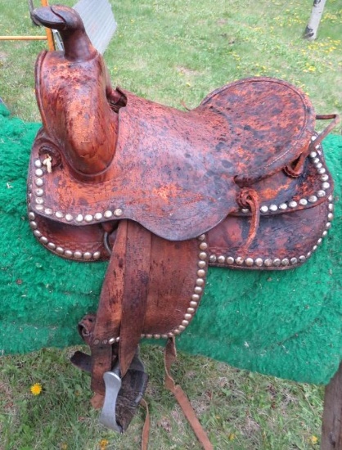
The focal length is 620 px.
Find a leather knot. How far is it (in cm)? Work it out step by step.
Location: (254, 209)
Edge pixels: (246, 250), (249, 187)
Span in pixels = √((249 - 246)² + (250 - 187)²) = 63 px
True span ≈ 8.1 cm
Depth = focal length × true span / span in pixels = 620 × 8.1 / 63 = 79.7 cm
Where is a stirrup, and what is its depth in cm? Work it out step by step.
Location: (123, 395)
Edge pixels: (111, 429), (137, 354)
Span in pixels = √((137 - 111)² + (429 - 354)²) = 79 px
True span ≈ 12.1 cm
Depth = focal length × true span / span in pixels = 620 × 12.1 / 79 = 95.0 cm
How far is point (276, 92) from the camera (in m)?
0.888
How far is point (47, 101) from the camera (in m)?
0.755
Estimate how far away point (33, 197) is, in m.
0.776
